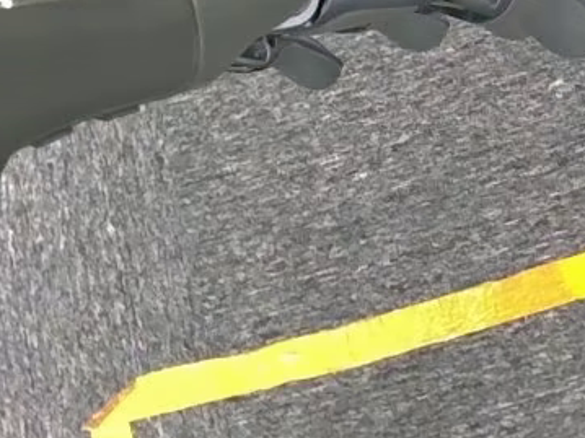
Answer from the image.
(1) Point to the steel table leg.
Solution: not in frame
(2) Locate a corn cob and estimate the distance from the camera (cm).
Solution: corn cob not found
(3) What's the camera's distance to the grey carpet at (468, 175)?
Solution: 47.4 centimetres
